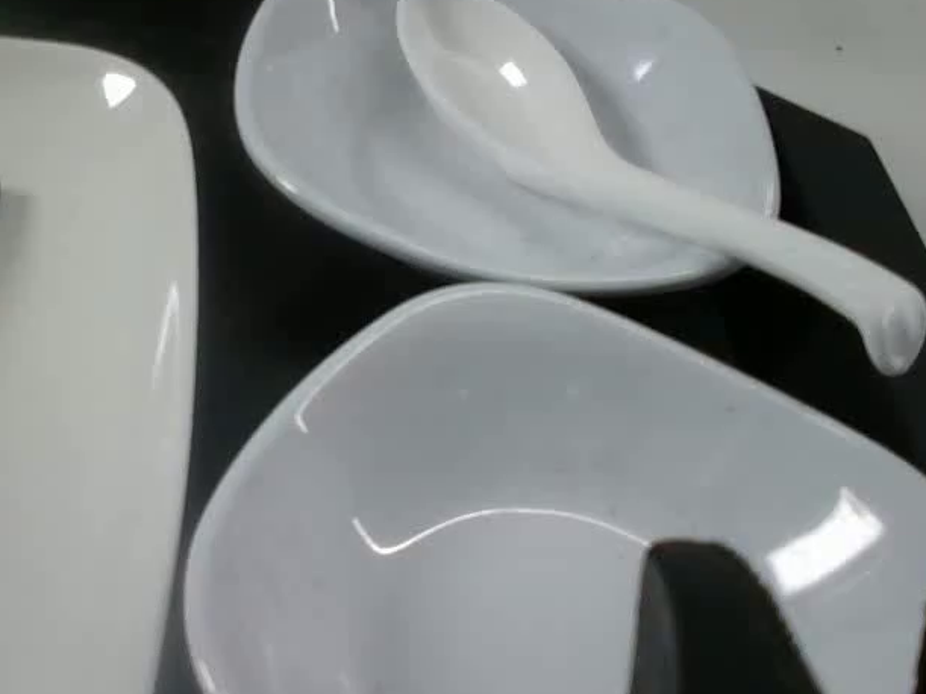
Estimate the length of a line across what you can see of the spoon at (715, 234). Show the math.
Physical size ≈ 15.1 cm
Edge pixels: (396, 14), (908, 367)
Size in the image = √((908 − 396)² + (367 − 14)²) = 622 px
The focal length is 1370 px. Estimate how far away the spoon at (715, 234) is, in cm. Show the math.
Depth = focal length × physical size ÷ size in the image = 1370 × 15.1 ÷ 622 = 33.3 cm
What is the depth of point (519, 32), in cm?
36.3
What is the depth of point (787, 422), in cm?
26.3
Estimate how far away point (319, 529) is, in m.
0.26
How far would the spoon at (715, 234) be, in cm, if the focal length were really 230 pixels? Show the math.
Depth = focal length × physical size ÷ size in the image = 230 × 15.1 ÷ 622 = 5.6 cm
